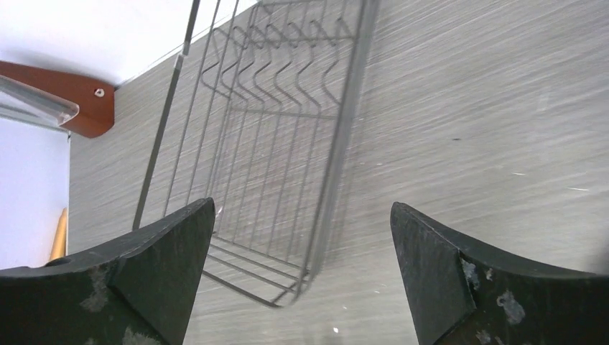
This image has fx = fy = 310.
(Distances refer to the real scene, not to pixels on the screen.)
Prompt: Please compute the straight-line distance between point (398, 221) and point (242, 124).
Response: Somewhere around 39.0 cm.

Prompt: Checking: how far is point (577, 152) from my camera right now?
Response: Its depth is about 29.3 cm.

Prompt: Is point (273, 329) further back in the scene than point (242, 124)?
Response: No.

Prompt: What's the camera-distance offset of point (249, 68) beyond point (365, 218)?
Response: Close to 12.4 cm.

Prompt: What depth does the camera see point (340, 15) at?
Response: Roughly 43.9 cm from the viewpoint.

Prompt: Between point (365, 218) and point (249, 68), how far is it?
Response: 30.3 cm or so.

